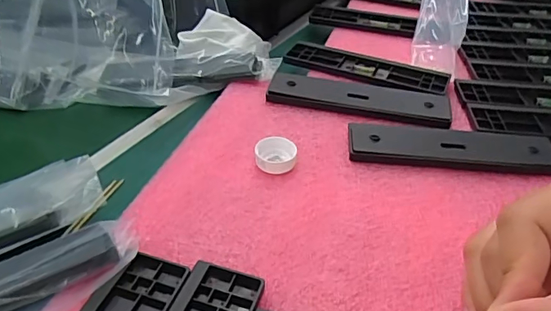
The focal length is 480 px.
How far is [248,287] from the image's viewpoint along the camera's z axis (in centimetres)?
27.5

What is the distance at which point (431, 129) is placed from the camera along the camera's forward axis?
0.397 metres

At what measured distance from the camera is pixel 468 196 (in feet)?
1.121

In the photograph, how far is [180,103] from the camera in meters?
0.446

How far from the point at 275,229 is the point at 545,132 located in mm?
252

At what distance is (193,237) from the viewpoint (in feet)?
0.992

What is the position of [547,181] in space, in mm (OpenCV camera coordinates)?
(203, 19, 356)

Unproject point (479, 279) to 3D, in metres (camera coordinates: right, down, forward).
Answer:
(0.092, 0.056, 0.215)

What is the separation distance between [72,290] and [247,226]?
10.9 centimetres

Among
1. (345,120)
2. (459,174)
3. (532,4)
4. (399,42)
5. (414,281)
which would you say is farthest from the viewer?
(532,4)

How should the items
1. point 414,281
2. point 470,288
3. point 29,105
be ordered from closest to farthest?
point 470,288 → point 414,281 → point 29,105

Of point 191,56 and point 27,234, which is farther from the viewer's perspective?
point 191,56

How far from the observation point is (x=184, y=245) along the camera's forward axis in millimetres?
297

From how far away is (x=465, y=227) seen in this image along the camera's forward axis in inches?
12.45

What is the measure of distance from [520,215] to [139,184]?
0.273 metres

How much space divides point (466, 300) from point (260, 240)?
12.7 centimetres

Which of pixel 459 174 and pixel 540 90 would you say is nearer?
pixel 459 174

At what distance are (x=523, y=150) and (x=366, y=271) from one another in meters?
0.179

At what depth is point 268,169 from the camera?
0.348 meters

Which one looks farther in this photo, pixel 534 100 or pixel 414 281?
pixel 534 100

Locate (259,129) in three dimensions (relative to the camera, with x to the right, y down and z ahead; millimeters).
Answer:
(-13, -21, 395)

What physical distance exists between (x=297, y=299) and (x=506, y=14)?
0.496 m

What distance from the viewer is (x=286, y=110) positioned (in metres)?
0.419
